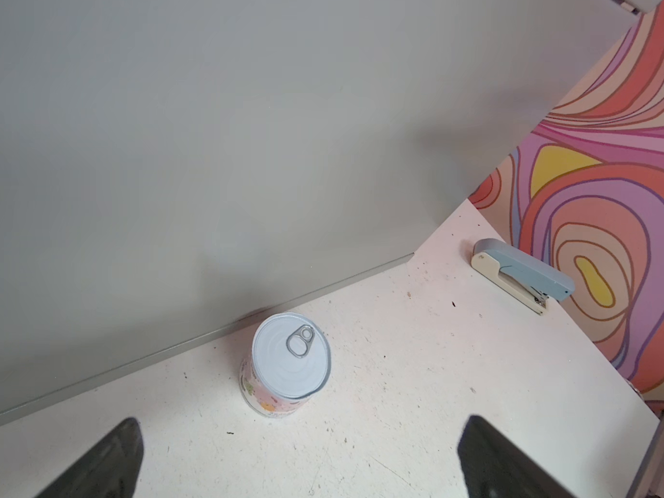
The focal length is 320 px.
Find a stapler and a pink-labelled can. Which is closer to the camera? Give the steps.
Stapler: pixel (526, 277), depth ≈ 52.4 cm
Pink-labelled can: pixel (289, 362), depth ≈ 28.4 cm
Depths: 28.4 < 52.4
Closer: pink-labelled can
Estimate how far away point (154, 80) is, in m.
0.109
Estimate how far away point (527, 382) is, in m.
0.453
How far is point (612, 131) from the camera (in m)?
0.529
